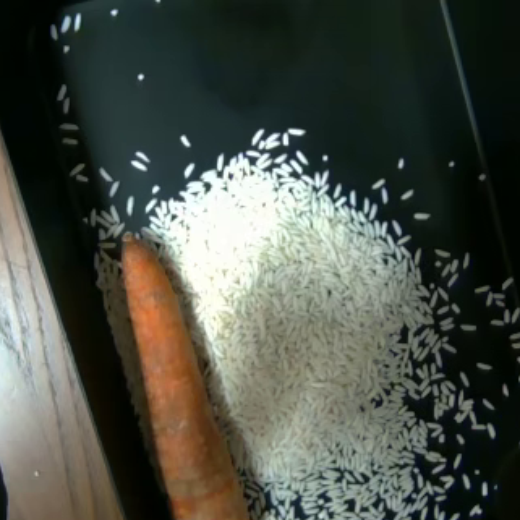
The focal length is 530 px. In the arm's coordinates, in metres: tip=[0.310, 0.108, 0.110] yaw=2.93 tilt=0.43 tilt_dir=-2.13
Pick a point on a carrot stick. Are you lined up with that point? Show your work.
Carrot stick: at (208, 507)
Going straight down, the gripper lands at: (202, 369)
Offset right in the picture ≈ 0.001 m
Offset up in the picture ≈ -0.047 m
Picture right, in the arm's axes = (cos(yaw), sin(yaw)) = (cos(2.93), sin(2.93)) = (-0.978, 0.210)
Picture up, in the arm's axes = (-sin(yaw), cos(yaw)) = (-0.210, -0.978)
Move = offset right × picture right + offset up × picture up = 0.001 × (-0.978, 0.210) + (-0.047) × (-0.210, -0.978) = (0.009, 0.046) m
Target = tip + move = (0.310, 0.108) + (0.009, 0.046) = (0.319, 0.154) m
Length of the move = √(0.009² + 0.046²) = 0.047 m
Lined up (within 0.02 m)? 0.047 ≥ 0.02, so no
